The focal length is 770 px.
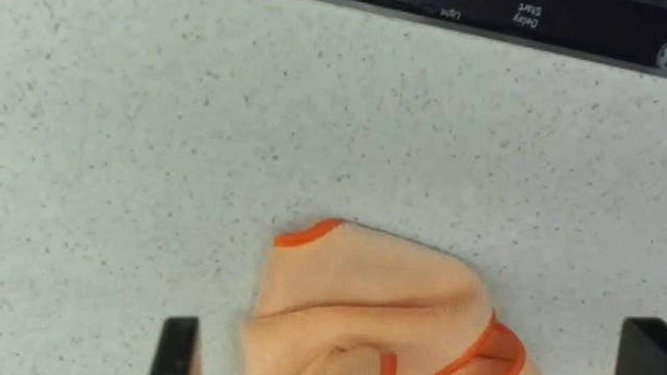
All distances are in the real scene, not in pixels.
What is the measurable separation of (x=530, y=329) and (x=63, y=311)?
0.788 feet

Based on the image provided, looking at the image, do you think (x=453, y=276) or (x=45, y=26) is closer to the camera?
(x=45, y=26)

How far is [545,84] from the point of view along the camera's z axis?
1.170 feet

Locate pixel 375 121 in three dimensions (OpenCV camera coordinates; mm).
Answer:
(18, -29, 350)

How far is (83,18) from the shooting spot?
1.022 ft

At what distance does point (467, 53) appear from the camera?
34.4 centimetres

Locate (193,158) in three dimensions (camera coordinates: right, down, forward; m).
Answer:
(-0.063, -0.013, 0.343)

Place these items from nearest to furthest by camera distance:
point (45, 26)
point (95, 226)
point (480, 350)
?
point (45, 26), point (95, 226), point (480, 350)

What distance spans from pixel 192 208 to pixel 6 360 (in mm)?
127

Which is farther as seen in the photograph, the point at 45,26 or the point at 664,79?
the point at 664,79

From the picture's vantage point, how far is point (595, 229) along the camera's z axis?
392mm

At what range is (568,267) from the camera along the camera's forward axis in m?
0.40

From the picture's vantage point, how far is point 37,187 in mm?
336

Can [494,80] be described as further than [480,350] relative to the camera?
No

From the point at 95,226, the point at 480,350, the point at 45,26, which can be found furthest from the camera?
the point at 480,350

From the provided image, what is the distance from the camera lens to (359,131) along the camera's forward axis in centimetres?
35.0

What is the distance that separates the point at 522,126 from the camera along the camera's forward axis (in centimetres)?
36.3

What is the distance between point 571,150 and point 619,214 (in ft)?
0.15

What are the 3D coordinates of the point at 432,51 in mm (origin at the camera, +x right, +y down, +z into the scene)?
(41, -57, 341)

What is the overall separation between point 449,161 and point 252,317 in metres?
0.12

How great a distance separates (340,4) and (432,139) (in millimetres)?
75

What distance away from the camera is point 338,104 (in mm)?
344
